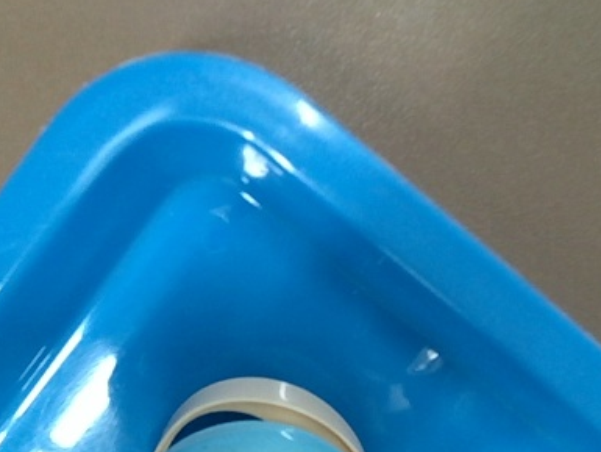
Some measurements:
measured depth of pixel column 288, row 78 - 0.157 metres
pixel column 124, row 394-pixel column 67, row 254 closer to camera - pixel column 67, row 254
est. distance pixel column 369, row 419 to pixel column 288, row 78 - 0.091 metres
